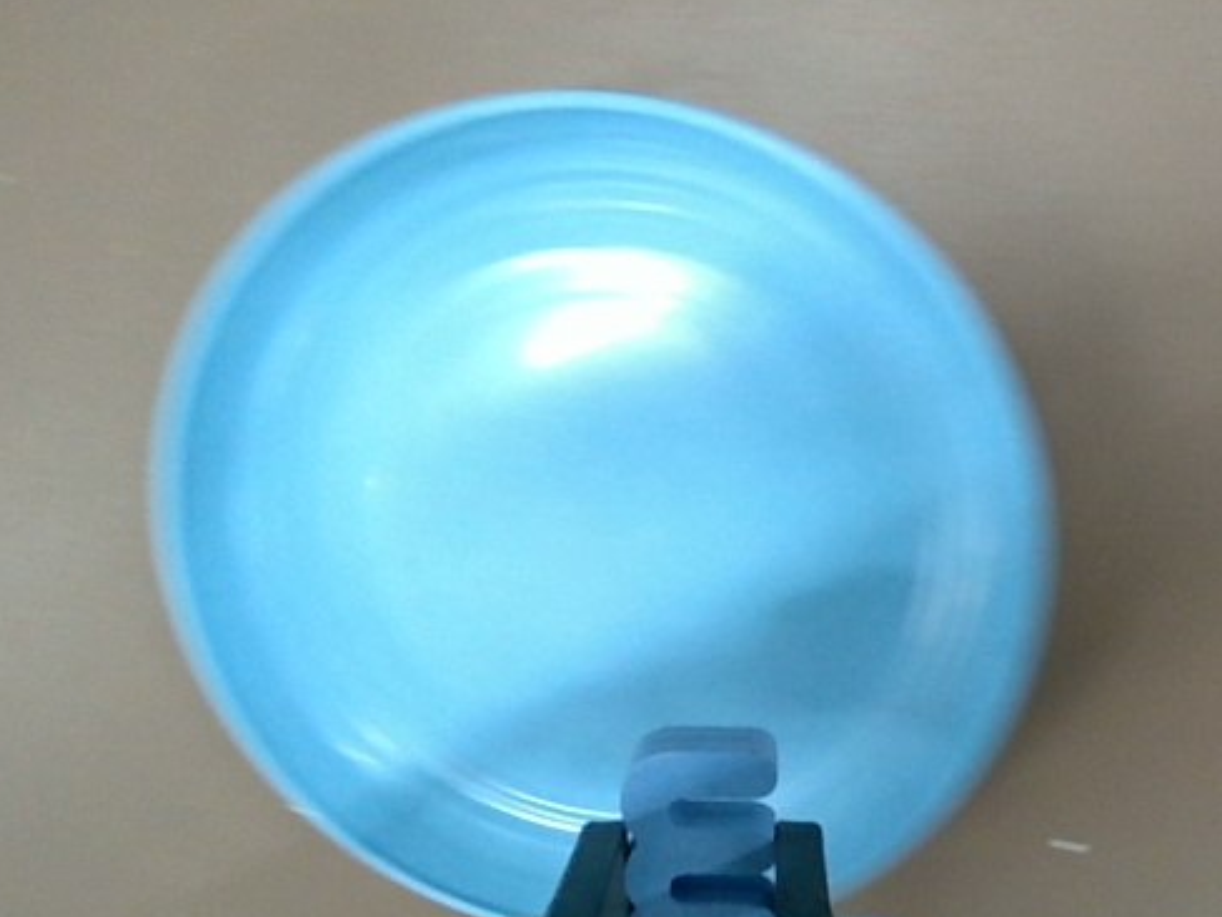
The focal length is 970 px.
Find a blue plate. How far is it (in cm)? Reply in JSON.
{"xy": [582, 427], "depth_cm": 22.6}
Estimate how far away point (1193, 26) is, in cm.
20.4
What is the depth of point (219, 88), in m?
0.217
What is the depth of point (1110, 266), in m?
0.218
